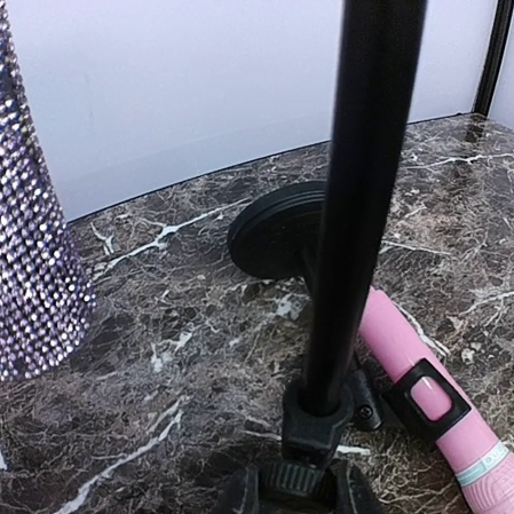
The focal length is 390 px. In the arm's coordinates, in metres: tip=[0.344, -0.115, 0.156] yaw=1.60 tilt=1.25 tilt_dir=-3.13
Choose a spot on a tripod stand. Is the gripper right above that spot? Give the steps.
Tripod stand: at (310, 487)
Going straight down, the gripper lands at: (298, 485)
Offset right in the picture ~ 0.003 m
Offset up in the picture ~ -0.003 m
Picture right, in the arm's axes = (cos(yaw), sin(yaw)) = (cos(1.60), sin(1.60)) = (-0.029, 1.000)
Picture up, in the arm's axes = (-sin(yaw), cos(yaw)) = (-1.000, -0.029)
Move = offset right * picture right + offset up * picture up = 0.003 * (-0.029, 1.000) + (-0.003) * (-1.000, -0.029) = (0.003, 0.003) m
Target = tip + move = (0.344, -0.115) + (0.003, 0.003) = (0.347, -0.112) m
Distance to move = sqrt(0.003**2 + 0.003**2) = 0.004 m
Lined up (within 0.02 m)? 0.004 < 0.02, so yes
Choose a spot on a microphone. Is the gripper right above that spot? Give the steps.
Microphone: at (506, 498)
Going straight down, the gripper lands at: (298, 485)
Offset right in the picture ~ 0.126 m
Offset up in the picture ~ 0.014 m (measured in the arm's xy plane; from this camera angle, the point appears below the landing spot)
Picture right, in the arm's axes = (cos(yaw), sin(yaw)) = (cos(1.60), sin(1.60)) = (-0.029, 1.000)
Picture up, in the arm's axes = (-sin(yaw), cos(yaw)) = (-1.000, -0.029)
Move = offset right * picture right + offset up * picture up = 0.126 * (-0.029, 1.000) + 0.014 * (-1.000, -0.029) = (-0.018, 0.126) m
Target = tip + move = (0.344, -0.115) + (-0.018, 0.126) = (0.326, 0.011) m
Distance to move = sqrt((-0.018)**2 + 0.126**2) = 0.127 m
Lined up (within 0.02 m)? 0.127 >= 0.02, so no
